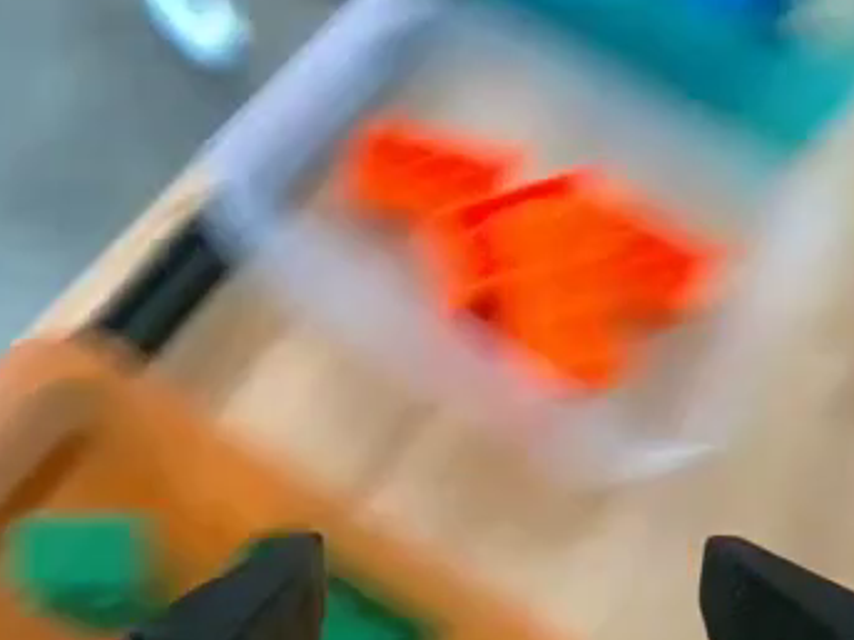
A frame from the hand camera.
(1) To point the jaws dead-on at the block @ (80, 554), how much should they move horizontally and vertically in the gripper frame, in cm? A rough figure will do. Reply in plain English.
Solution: The gripper should go 10 cm to the left and 4 cm down.
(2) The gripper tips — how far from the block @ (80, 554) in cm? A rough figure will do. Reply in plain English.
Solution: I estimate 14 cm.
